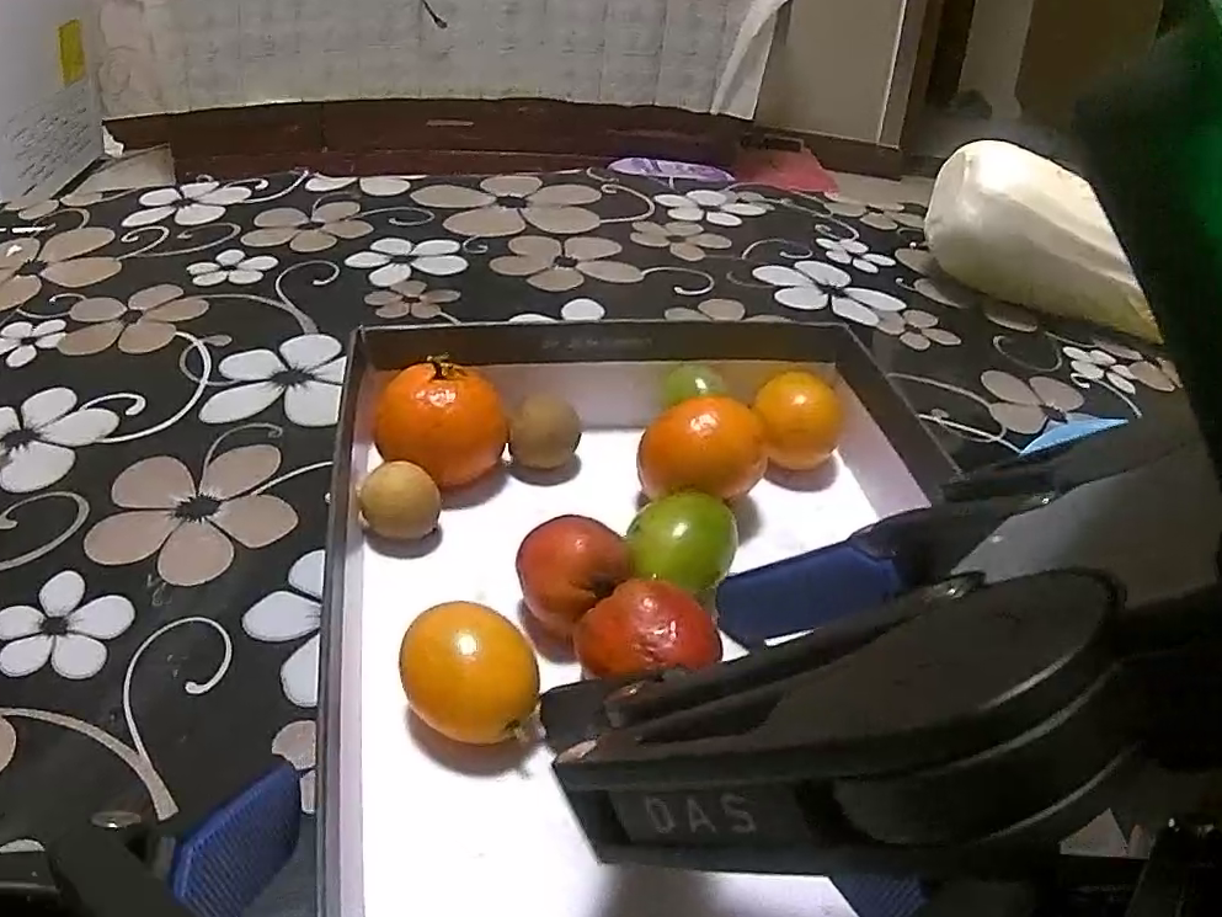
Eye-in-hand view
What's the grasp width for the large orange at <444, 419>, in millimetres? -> Roughly 41 millimetres.
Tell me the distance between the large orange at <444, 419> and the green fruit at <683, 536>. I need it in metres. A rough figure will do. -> ~0.08 metres
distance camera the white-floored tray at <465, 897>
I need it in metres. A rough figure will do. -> Roughly 0.19 metres.
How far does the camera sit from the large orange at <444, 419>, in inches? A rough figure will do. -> Maybe 11 inches.
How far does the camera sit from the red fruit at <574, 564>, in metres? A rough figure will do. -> Roughly 0.23 metres.
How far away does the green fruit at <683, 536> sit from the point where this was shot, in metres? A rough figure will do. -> Its depth is about 0.25 metres.
